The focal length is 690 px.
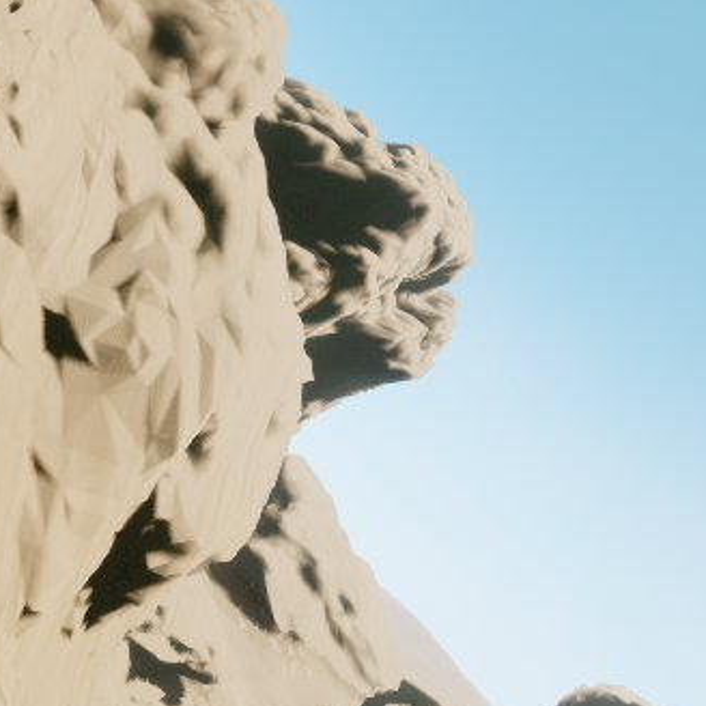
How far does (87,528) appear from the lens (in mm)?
15365

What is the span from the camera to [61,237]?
16.5 metres

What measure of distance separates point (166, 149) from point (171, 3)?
8.21 meters

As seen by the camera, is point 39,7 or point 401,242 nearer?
point 39,7

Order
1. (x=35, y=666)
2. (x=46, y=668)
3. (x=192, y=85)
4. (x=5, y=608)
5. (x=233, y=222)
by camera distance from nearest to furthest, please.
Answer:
1. (x=5, y=608)
2. (x=35, y=666)
3. (x=46, y=668)
4. (x=233, y=222)
5. (x=192, y=85)

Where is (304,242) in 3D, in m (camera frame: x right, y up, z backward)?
(-2.95, 6.67, -40.02)

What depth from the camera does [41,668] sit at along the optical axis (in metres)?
19.0

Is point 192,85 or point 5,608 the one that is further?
point 192,85

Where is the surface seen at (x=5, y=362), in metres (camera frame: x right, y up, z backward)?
(-7.83, -0.21, -14.74)

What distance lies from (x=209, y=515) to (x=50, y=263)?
975 cm

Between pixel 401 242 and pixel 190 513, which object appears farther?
pixel 401 242

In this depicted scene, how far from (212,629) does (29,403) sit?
61261 mm

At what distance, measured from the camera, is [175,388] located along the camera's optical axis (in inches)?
718

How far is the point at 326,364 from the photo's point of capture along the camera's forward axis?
2068 inches

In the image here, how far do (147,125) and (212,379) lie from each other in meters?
8.99

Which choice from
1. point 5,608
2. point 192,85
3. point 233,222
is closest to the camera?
point 5,608

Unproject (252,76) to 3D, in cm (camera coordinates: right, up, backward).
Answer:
(-422, 1178, -2749)

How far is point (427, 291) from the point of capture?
192ft

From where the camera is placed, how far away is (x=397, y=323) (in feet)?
173

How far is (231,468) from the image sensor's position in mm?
23482

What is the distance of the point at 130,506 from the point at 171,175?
10.3 meters

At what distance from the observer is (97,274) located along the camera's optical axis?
1751 centimetres

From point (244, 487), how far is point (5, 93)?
14.9 m
